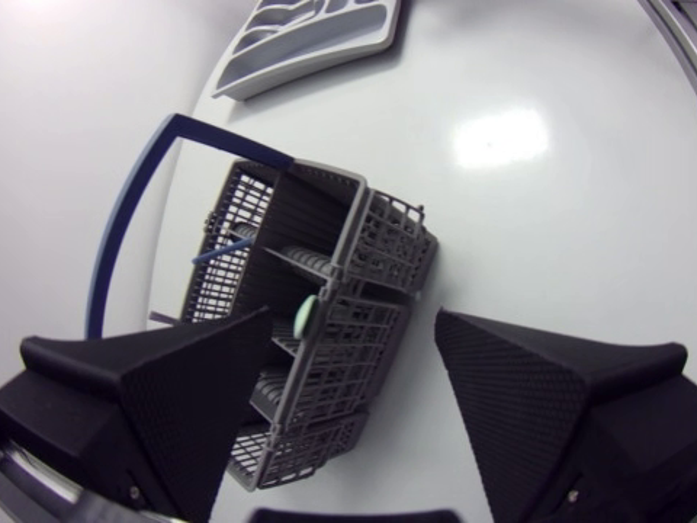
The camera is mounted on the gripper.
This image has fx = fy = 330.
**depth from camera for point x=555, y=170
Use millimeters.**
214 millimeters

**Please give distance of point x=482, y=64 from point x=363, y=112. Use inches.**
6 inches

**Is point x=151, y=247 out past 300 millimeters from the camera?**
yes

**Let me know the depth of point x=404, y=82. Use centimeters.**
32 centimeters

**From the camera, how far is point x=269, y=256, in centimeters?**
23 centimeters

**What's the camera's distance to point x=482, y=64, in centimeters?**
27 centimeters

